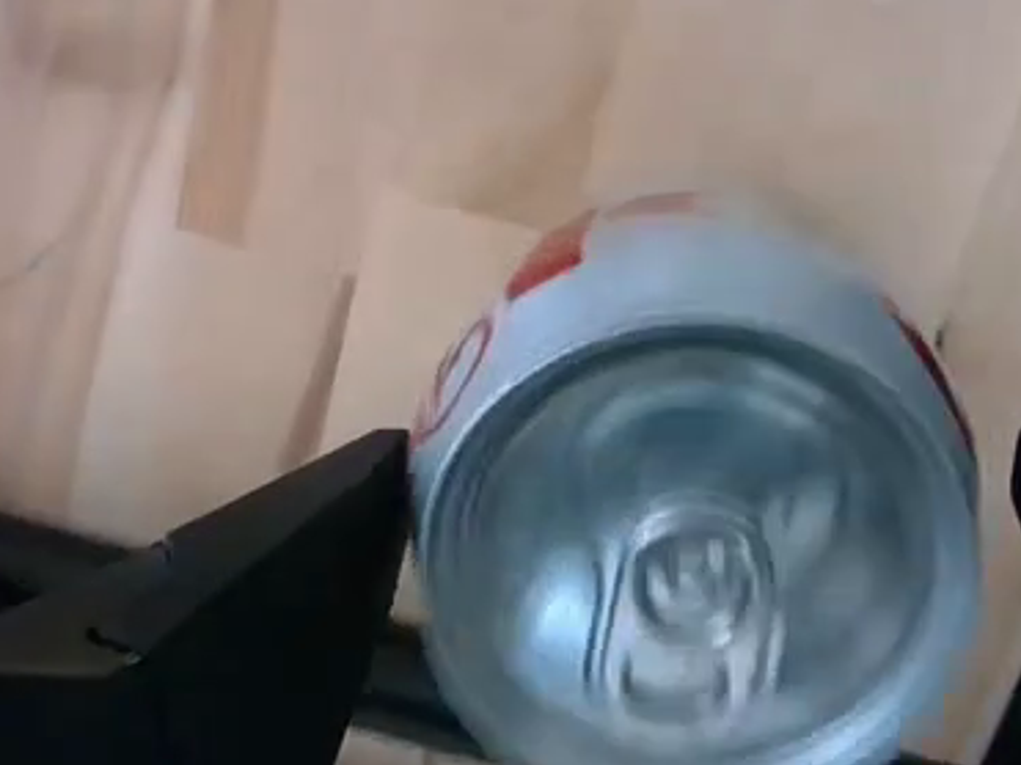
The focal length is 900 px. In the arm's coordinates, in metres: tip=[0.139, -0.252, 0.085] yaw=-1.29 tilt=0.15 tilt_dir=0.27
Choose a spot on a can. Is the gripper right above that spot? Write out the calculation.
Can: at (694, 543)
Going straight down, the gripper lands at: (723, 470)
Offset right in the picture ≈ -0.005 m
Offset up in the picture ≈ 0.000 m
Picture right, in the arm's axes = (cos(yaw), sin(yaw)) = (cos(-1.29), sin(-1.29)) = (0.277, -0.961)
Picture up, in the arm's axes = (-sin(yaw), cos(yaw)) = (0.961, 0.277)
Move = offset right × picture right + offset up × picture up = -0.005 × (0.277, -0.961) + 0.000 × (0.961, 0.277) = (-0.001, 0.005) m
New position = tip + move = (0.139, -0.252) + (-0.001, 0.005) = (0.138, -0.247) m
Distance to move = √((-0.001)² + 0.005²) = 0.005 m
Lined up (within 0.02 m)? 0.005 < 0.02, so yes
